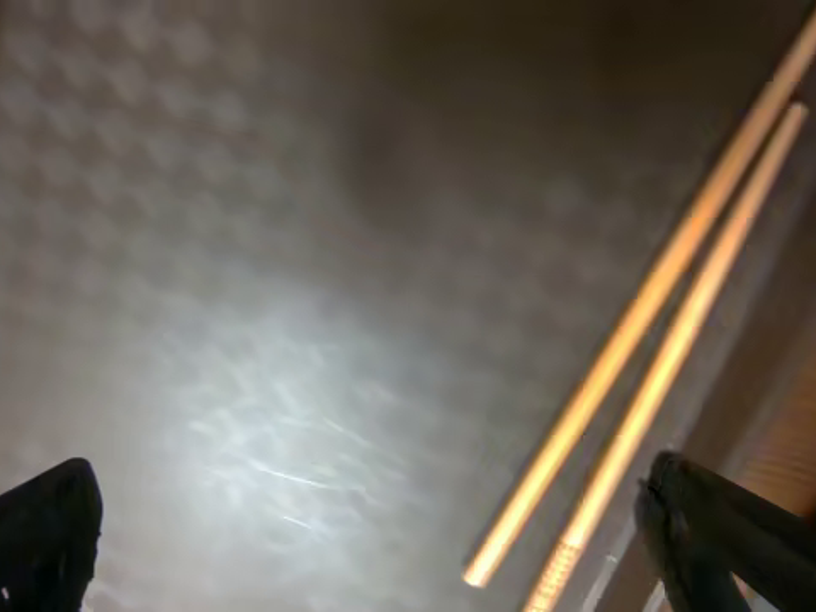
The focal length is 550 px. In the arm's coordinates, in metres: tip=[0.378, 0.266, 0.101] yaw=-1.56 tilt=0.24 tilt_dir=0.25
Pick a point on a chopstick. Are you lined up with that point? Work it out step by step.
Chopstick: at (736, 155)
Where the gripper would land: (379, 342)
Offset right in the image ≈ 0.117 m
Offset up in the image ≈ 0.066 m
Image right, in the arm's axes = (cos(yaw), sin(yaw)) = (cos(-1.56), sin(-1.56)) = (0.011, -1.000)
Image up, in the arm's axes = (-sin(yaw), cos(yaw)) = (1.000, 0.011)
Move = offset right × image right + offset up × image up = 0.117 × (0.011, -1.000) + 0.066 × (1.000, 0.011) = (0.067, -0.116) m
Target = tip + move = (0.378, 0.266) + (0.067, -0.116) = (0.445, 0.150) m
Distance to move = √(0.067² + (-0.116)²) = 0.134 m
Lined up (within 0.02 m)? 0.134 ≥ 0.02, so no
